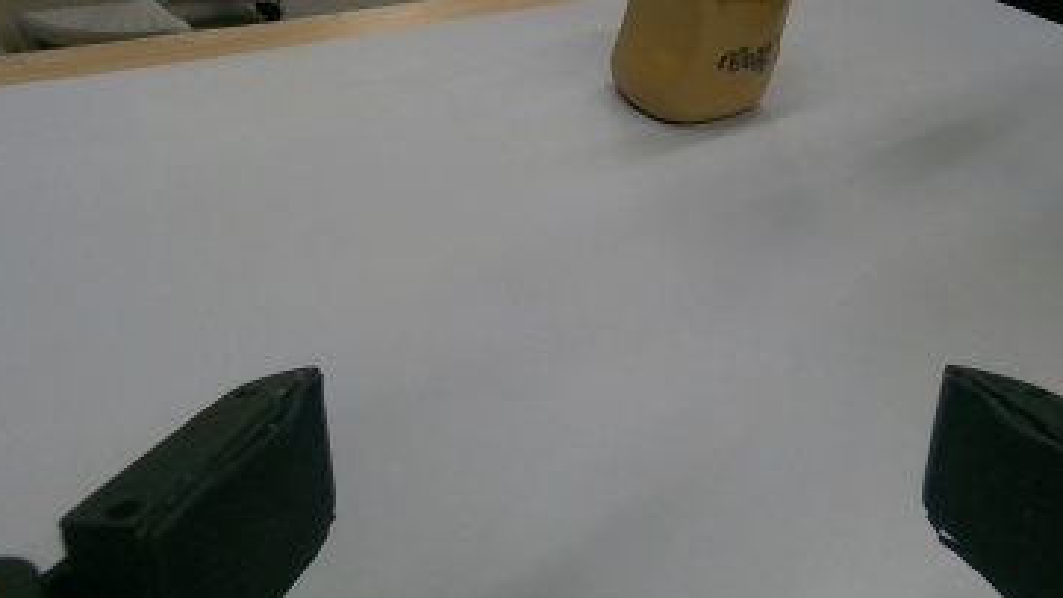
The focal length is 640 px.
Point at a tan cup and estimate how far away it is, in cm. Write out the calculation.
Pixel: (702, 57)
Edge pixels: (613, 61), (775, 61)
Span in pixels = 775 − 613 = 162 px
Physical span ≈ 8.1 cm
Depth = focal length × physical span / span in pixels = 640 × 8.1 / 162 = 32.0 cm
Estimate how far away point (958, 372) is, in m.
0.084
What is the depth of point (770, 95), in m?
0.361
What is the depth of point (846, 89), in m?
0.377
